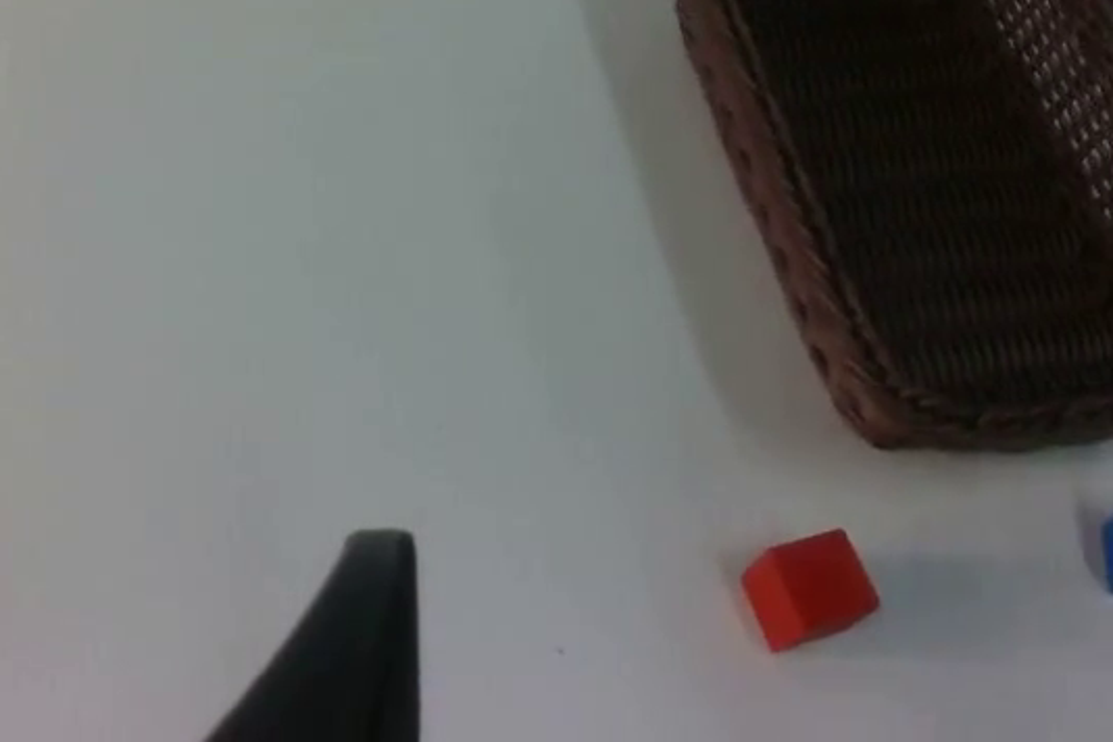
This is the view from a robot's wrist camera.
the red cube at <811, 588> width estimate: 4 centimeters
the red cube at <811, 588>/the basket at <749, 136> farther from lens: the basket
